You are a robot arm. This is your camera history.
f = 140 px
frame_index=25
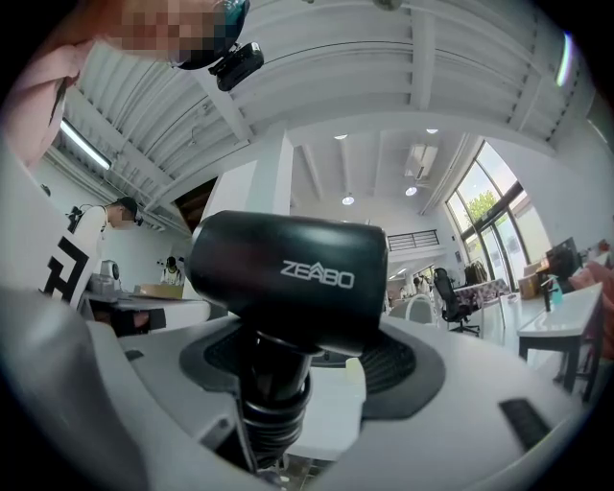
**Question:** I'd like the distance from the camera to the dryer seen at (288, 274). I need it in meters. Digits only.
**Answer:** 0.07

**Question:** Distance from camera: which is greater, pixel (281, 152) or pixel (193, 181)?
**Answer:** pixel (193, 181)

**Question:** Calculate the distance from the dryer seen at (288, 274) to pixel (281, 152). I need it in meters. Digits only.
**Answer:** 1.18

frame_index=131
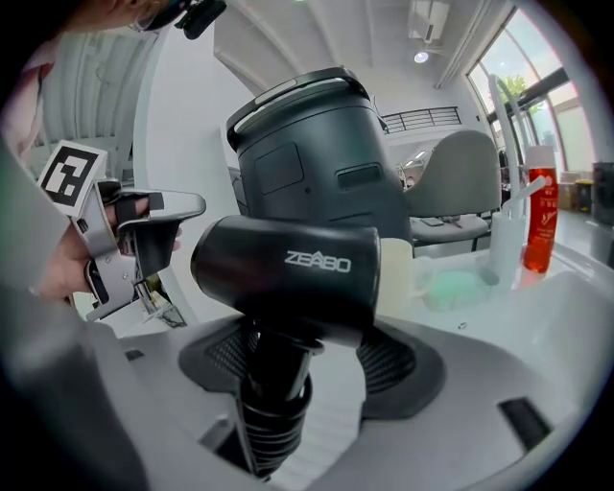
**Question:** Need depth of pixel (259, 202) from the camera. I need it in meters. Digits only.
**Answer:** 0.46

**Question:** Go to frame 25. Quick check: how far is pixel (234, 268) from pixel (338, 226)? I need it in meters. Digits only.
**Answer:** 0.07

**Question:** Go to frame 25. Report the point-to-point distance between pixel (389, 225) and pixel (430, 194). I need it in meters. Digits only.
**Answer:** 2.06

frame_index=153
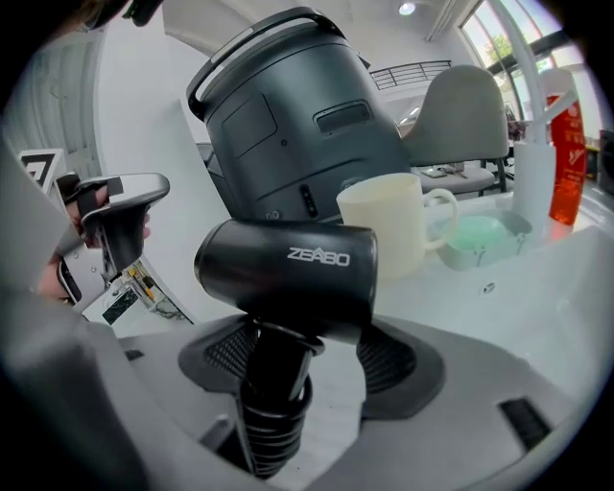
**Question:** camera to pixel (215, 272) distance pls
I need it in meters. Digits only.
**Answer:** 0.09

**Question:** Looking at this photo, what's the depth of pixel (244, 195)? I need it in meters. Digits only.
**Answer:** 0.40

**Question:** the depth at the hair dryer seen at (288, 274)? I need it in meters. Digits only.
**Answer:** 0.08

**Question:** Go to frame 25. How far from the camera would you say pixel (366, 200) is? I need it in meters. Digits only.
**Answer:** 5.93

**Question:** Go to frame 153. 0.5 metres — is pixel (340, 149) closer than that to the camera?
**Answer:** yes

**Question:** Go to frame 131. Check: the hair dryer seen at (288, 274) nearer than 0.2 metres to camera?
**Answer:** yes

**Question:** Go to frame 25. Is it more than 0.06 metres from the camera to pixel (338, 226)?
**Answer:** yes

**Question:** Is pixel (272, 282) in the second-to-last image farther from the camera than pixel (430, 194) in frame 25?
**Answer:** no

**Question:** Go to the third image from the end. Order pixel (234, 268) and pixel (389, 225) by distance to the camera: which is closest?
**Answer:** pixel (234, 268)

